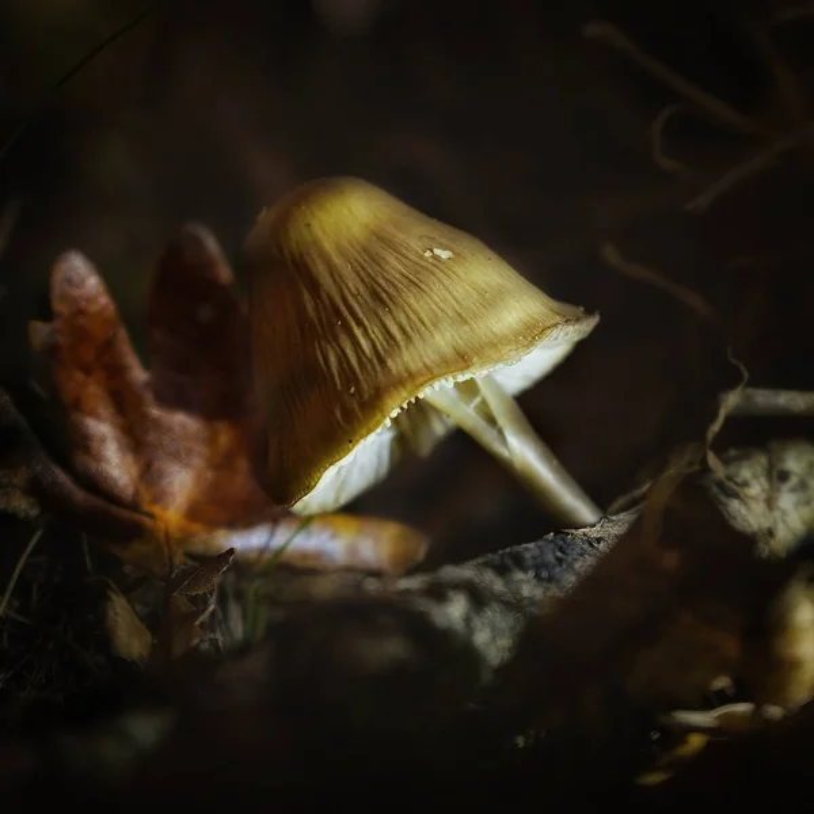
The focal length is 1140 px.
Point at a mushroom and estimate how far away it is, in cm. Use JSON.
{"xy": [392, 346], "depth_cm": 11.3}
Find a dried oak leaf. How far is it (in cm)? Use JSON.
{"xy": [175, 425], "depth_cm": 13.3}
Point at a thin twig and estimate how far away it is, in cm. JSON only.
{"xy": [672, 78], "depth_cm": 14.3}
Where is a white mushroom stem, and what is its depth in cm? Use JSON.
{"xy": [518, 451], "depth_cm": 13.1}
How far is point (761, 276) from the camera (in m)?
0.142
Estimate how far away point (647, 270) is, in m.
0.145
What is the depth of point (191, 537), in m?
0.129
